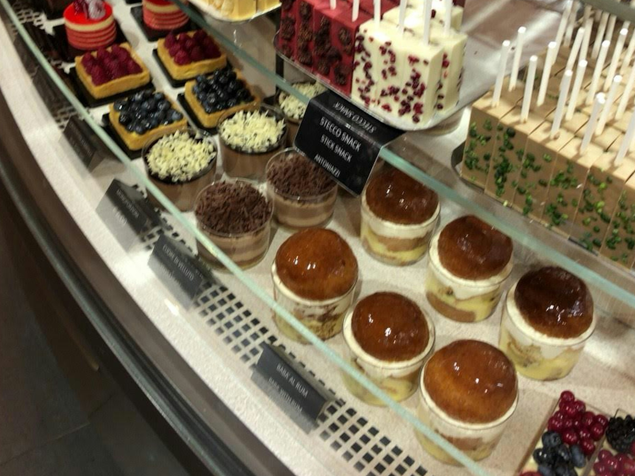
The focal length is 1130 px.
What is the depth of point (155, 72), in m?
1.225
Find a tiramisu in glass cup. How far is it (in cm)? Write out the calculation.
Location: (467, 398)
Edges: (452, 464), (479, 340)
Apparent size = √((479 - 452)² + (464 - 340)²) = 127 px
Real size ≈ 9.4 cm
Distance = focal length × real size / apparent size = 1130 × 9.4 / 127 = 83.6 cm
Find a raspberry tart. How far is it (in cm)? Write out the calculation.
Location: (111, 71)
Edges: (76, 72), (148, 71)
Apparent size = √((148 - 76)² + (72 - 71)²) = 72 px
Real size ≈ 7.5 cm
Distance = focal length × real size / apparent size = 1130 × 7.5 / 72 = 117.7 cm
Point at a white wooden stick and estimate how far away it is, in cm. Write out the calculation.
Location: (546, 72)
Edges: (539, 105), (554, 41)
Apparent size = √((554 - 539)² + (105 - 41)²) = 66 px
Real size ≈ 4.3 cm
Distance = focal length × real size / apparent size = 1130 × 4.3 / 66 = 73.6 cm
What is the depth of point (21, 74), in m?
1.217
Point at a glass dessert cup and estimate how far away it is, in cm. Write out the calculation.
Location: (537, 345)
Edges: (499, 325), (574, 365)
Apparent size = √((574 - 499)² + (365 - 325)²) = 85 px
Real size ≈ 6.7 cm
Distance = focal length × real size / apparent size = 1130 × 6.7 / 85 = 89.1 cm
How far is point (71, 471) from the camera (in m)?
1.190
